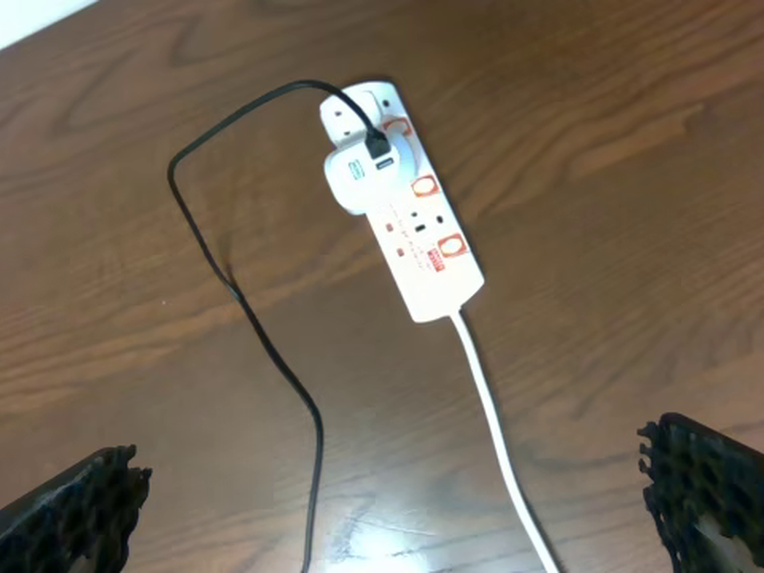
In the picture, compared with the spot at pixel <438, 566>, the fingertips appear higher.
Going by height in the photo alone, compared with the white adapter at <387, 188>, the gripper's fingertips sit lower.
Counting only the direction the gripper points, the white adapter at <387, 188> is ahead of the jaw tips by 31.6 cm.
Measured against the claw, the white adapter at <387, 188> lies right.
